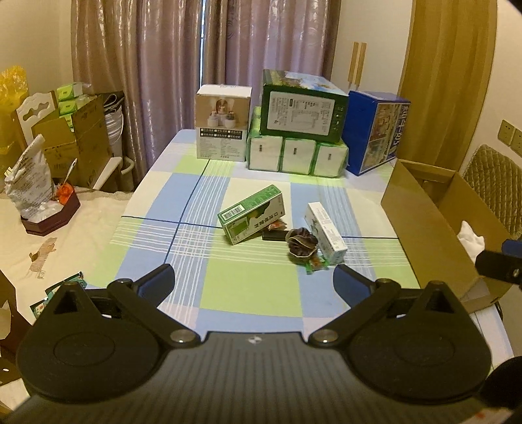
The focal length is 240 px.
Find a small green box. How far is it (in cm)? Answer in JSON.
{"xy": [263, 208], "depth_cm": 41.5}
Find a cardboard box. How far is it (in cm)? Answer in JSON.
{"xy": [426, 202], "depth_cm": 36.5}
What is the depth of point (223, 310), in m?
0.321
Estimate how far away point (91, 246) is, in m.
0.696
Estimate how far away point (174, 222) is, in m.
0.453
